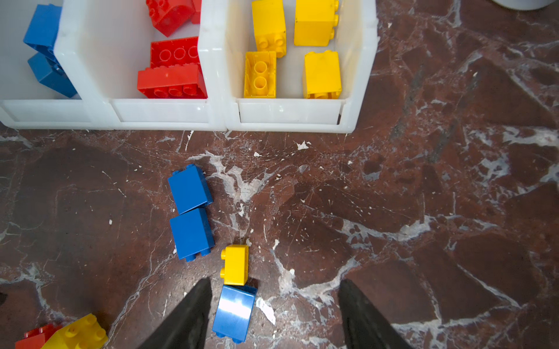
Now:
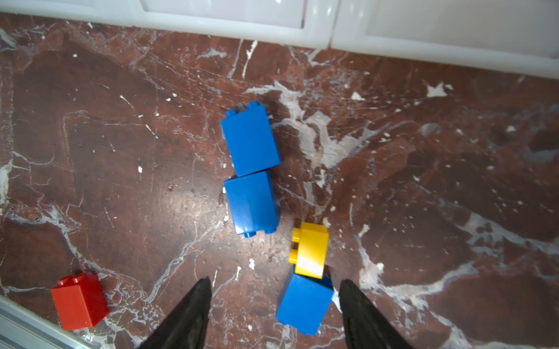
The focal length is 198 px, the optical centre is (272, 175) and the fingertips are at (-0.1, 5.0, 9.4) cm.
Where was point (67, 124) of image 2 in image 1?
[59, 195]
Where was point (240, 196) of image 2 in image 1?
[181, 229]
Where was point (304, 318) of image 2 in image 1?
[233, 326]
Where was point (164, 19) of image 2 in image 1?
[133, 124]
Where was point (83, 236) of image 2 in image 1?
[55, 286]
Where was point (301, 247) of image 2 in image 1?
[227, 262]
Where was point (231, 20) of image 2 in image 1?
[172, 122]
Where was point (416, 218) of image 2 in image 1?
[308, 229]
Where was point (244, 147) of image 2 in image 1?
[183, 194]
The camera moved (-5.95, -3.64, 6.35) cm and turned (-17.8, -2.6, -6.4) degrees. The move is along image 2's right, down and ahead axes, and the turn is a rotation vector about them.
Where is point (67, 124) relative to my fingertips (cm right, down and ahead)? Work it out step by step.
In image 1: (59, 195)
Lens distortion: small, but non-square pixels can throw off triangulation
Depth ≈ 16.7 cm
Right of the camera ≈ -17.4 cm
Down from the camera ≈ -4.1 cm
Offset = (right, down, depth) − fingertips = (-17.4, -4.1, 16.7) − (-0.1, 5.0, 9.4) = (-17.3, -9.1, 7.3) cm
Between the fingers? no
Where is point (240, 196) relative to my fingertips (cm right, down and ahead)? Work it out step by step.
In image 1: (181, 229)
Lens distortion: small
Corrected for the turn = (181, 229) rotated by (17.8, 2.6, 6.4) degrees = (192, 156)
Parallax in x = 192 − 240 = -48 px
Pixels from centre = 192 − 272 = -80 px
Depth = (focal length × move right − pixels from centre × move ahead) ÷ parallax = (198 × (-5.95) − (-80) × 6.35) ÷ (-48) = (-1178.1 − (-508)) ÷ (-48) = -670.1 ÷ (-48) = 14.0 cm
Right of the camera = (x − centre x) × depth ÷ focal length = (240 − 272) × 14.0 ÷ 198 = -2.3 cm
Down from the camera = (y − centre y) × depth ÷ focal length = (196 − 175) × 14.0 ÷ 198 = 1.5 cm
Offset = (right, down, depth) − fingertips = (-2.3, 1.5, 14.0) − (-0.1, 5.0, 9.4) = (-2.2, -3.5, 4.6) cm
Between the fingers? no
